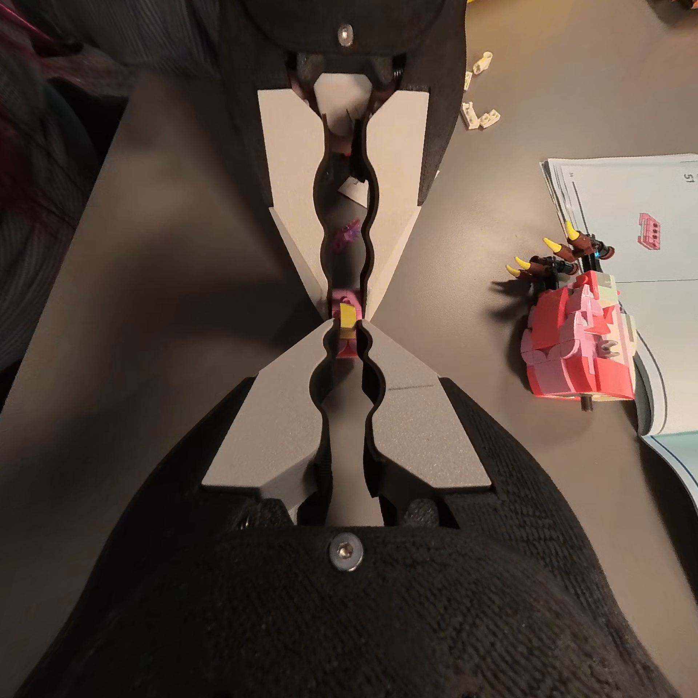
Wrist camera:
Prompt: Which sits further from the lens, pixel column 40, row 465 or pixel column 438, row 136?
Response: pixel column 40, row 465

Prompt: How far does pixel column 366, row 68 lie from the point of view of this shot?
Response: about 117 millimeters

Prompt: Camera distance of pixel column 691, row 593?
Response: about 144 millimeters

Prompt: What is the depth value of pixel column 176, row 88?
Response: about 225 millimeters

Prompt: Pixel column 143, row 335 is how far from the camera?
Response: about 170 millimeters

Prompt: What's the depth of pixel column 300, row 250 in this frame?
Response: about 139 millimeters

